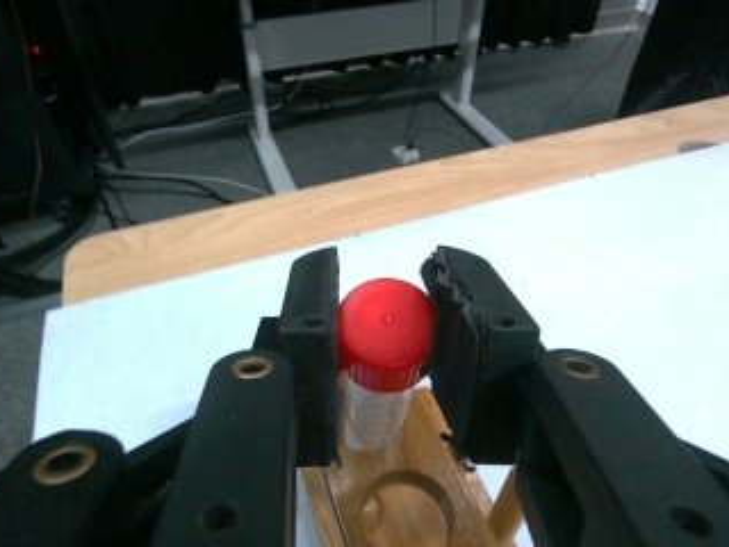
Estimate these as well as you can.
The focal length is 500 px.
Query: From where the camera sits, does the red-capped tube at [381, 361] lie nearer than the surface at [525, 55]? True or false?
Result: true
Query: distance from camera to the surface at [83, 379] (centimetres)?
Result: Its depth is about 24.9 cm.
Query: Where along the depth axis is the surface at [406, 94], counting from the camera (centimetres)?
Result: Roughly 196.9 cm from the viewpoint.
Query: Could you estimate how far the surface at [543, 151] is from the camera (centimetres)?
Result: The surface at [543, 151] sits about 46.6 cm away.
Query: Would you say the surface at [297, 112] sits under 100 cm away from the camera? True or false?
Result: false
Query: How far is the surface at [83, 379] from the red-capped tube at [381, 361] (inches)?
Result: That's roughly 8.8 in.
